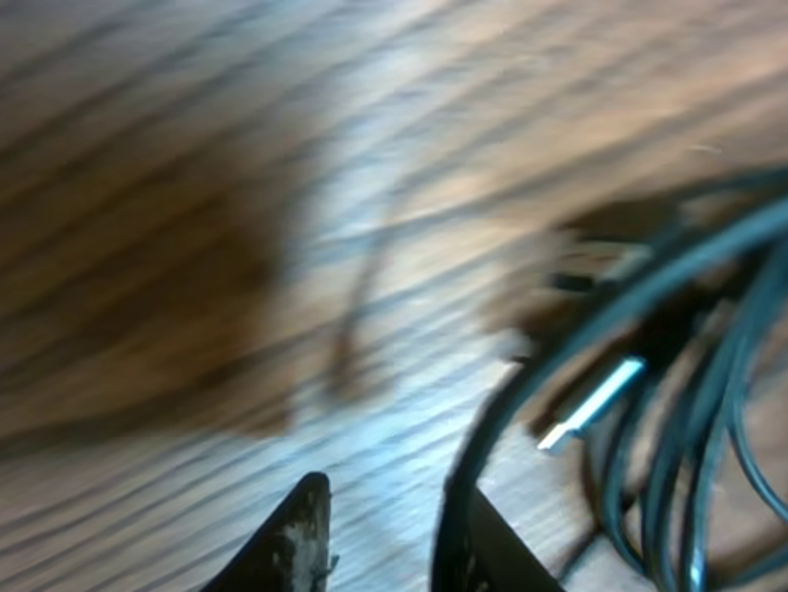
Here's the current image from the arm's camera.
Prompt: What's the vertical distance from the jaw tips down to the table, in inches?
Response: The tips are 0.8 inches up.

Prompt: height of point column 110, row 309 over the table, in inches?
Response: It's 0.0 inches up.

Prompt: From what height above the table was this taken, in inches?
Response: It's 3.7 inches up.

